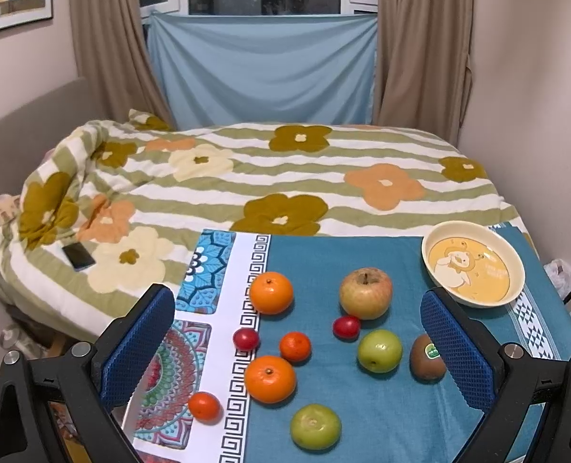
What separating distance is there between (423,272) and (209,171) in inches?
33.96

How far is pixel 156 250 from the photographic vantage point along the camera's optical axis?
2.532 feet

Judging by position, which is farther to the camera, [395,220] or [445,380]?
[395,220]

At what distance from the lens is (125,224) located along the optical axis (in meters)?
0.866

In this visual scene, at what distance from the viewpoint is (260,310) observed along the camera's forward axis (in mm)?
383

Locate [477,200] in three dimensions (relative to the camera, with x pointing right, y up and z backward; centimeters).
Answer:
(67.3, 9.5, -86.5)

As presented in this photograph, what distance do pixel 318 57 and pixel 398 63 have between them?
44.7 centimetres

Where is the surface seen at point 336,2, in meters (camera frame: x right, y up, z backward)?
(0.266, 1.239, -1.213)

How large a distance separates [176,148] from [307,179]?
23.59 inches

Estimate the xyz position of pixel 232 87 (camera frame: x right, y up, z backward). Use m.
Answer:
(-0.311, 0.817, -1.514)

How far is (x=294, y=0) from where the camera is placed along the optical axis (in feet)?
3.985

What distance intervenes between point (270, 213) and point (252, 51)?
1.059 m

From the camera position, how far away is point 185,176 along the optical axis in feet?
3.433

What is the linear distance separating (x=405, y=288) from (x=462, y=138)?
1389 mm

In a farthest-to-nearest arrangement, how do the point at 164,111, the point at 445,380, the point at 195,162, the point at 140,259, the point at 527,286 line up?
the point at 164,111 > the point at 195,162 > the point at 140,259 > the point at 527,286 > the point at 445,380

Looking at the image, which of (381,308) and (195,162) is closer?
(381,308)

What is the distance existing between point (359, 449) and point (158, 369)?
0.848ft

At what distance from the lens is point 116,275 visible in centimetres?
67.9

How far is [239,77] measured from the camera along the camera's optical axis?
147.6 cm

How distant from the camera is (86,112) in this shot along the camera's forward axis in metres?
1.255

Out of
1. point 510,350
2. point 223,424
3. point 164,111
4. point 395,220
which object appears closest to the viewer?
point 510,350

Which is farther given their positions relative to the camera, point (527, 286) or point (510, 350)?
point (527, 286)

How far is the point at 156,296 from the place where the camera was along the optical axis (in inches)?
3.93
